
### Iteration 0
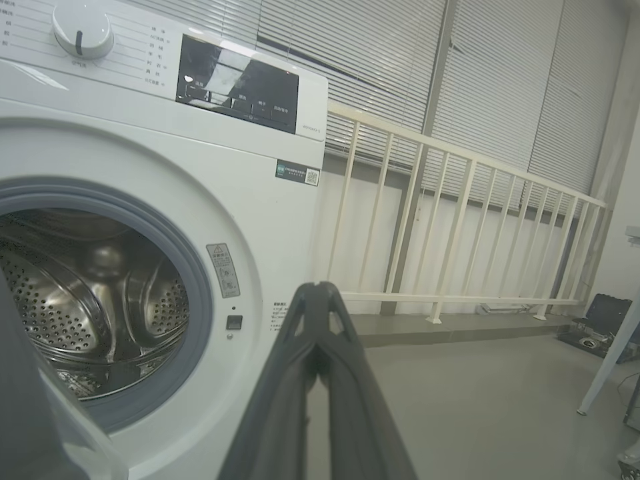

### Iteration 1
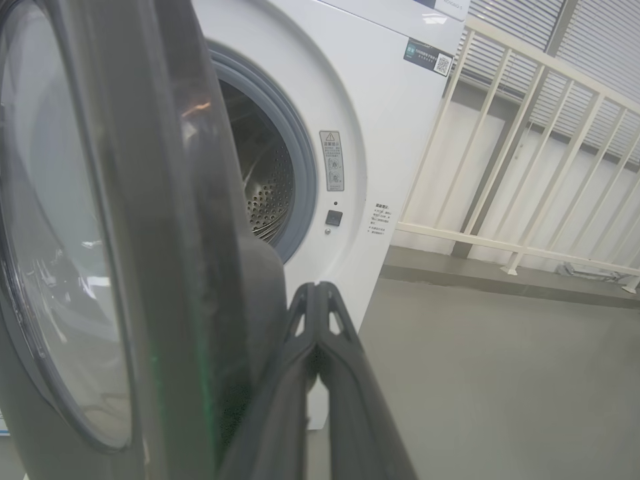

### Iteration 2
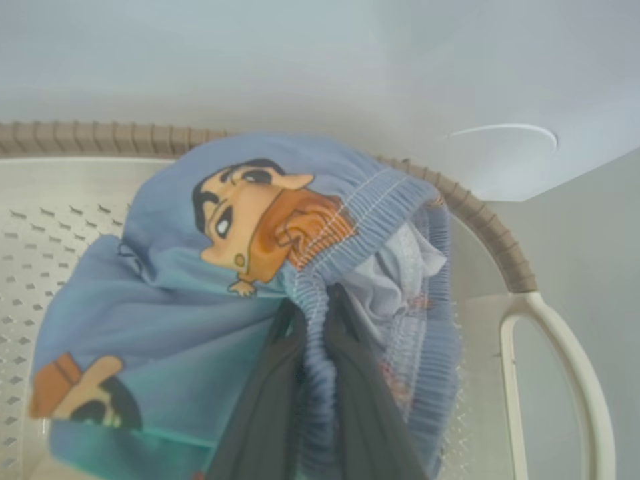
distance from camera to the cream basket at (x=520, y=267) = 0.5 ft
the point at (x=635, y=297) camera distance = 1.0 ft
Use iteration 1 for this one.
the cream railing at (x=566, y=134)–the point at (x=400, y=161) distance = 4.6 ft
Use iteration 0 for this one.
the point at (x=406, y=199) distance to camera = 5.0 ft
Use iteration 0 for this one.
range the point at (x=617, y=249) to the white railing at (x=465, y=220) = 4.9 ft
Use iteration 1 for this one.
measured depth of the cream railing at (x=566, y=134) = 4.5 ft
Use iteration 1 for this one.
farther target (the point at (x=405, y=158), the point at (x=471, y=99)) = the point at (x=471, y=99)
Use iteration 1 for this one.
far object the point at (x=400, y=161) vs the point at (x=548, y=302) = the point at (x=548, y=302)
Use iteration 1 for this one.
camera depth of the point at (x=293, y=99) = 1.3 ft
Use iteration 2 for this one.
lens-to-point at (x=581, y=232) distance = 1.0 ft
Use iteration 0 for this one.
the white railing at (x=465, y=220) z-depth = 5.5 ft
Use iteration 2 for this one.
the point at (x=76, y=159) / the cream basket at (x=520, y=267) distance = 0.6 ft
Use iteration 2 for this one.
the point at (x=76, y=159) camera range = 0.4 ft
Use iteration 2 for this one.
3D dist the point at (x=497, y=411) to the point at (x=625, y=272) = 0.9 ft
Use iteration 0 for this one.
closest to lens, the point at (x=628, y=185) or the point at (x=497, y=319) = the point at (x=497, y=319)
